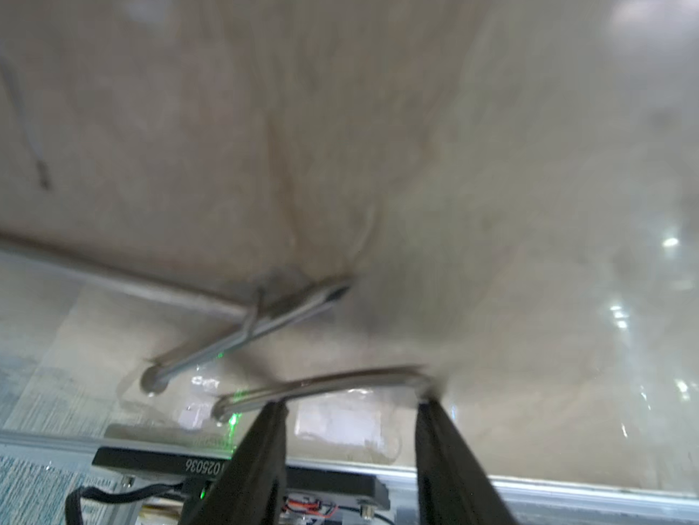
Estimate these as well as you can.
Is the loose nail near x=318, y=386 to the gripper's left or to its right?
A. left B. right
A. left
